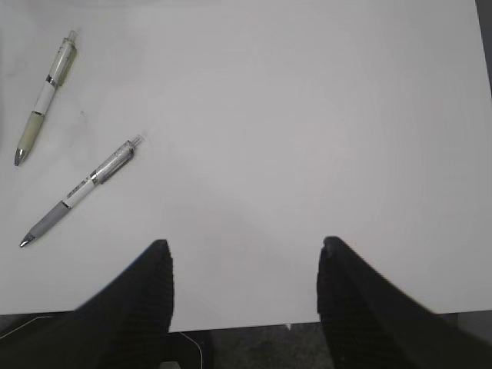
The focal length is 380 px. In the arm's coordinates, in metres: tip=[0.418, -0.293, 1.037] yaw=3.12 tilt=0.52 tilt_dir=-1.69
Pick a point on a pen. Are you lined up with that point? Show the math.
Pen: pixel (124, 154)
Going straight down, the gripper lands at: (224, 218)
Error right in the image ~ -0.099 m
Error up in the image ~ 0.065 m
Image right, in the arm's axes = (cos(yaw), sin(yaw)) = (cos(3.12), sin(3.12)) = (-1.000, 0.022)
Image up, in the arm's axes = (-sin(yaw), cos(yaw)) = (-0.022, -1.000)
Move = error right * image right + error up * image up = -0.099 * (-1.000, 0.022) + 0.065 * (-0.022, -1.000) = (0.098, -0.067) m
Goal = tip + move = (0.418, -0.293) + (0.098, -0.067) = (0.516, -0.360) m
Length of the move = sqrt(0.098**2 + (-0.067)**2) = 0.119 m
Lined up (within 0.02 m)? 0.119 >= 0.02, so no
